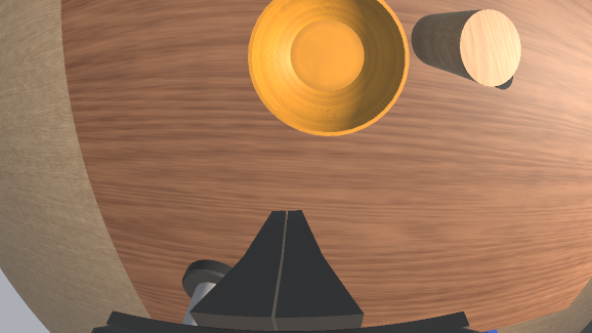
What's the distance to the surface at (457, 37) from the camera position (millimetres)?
129 millimetres

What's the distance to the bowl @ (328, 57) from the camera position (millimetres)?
215 millimetres

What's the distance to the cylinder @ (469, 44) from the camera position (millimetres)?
126 millimetres

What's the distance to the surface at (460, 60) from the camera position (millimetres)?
133 millimetres

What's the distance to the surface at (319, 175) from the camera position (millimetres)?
268 millimetres

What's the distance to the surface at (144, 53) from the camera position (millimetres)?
223 millimetres

